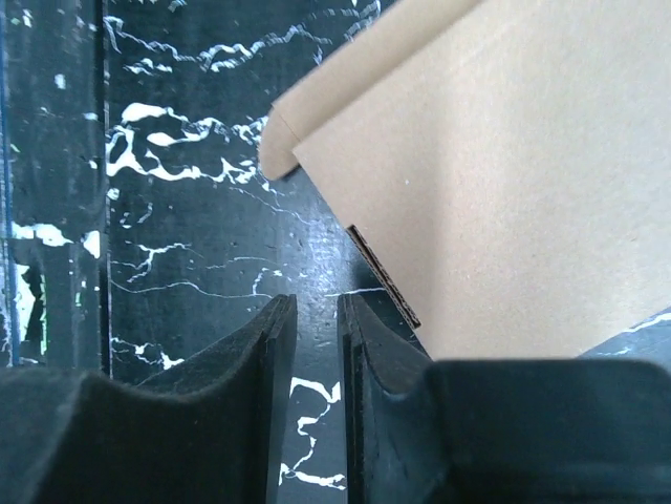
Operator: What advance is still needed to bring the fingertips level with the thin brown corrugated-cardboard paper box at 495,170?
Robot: About 1.6 inches.
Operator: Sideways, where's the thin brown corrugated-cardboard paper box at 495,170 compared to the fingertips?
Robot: Right 2.7 inches.
